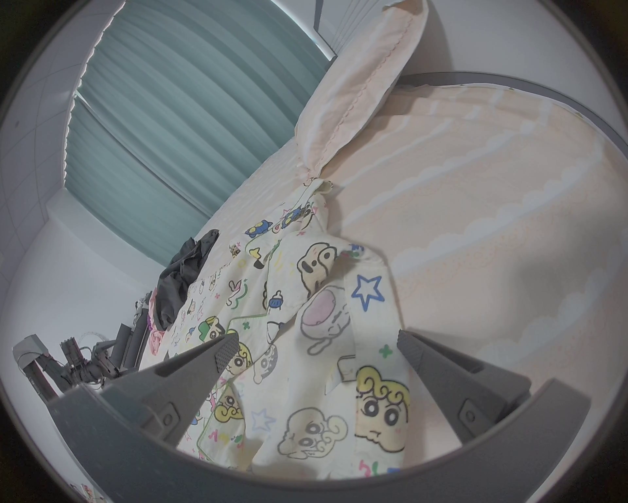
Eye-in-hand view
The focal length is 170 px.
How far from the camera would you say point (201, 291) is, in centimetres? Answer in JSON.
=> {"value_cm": 35}
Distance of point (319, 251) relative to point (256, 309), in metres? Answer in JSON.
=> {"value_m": 0.10}
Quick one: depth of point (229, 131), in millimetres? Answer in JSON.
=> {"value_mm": 1101}
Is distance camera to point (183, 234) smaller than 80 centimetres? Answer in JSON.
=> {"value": false}
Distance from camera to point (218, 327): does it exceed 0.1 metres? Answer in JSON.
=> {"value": true}
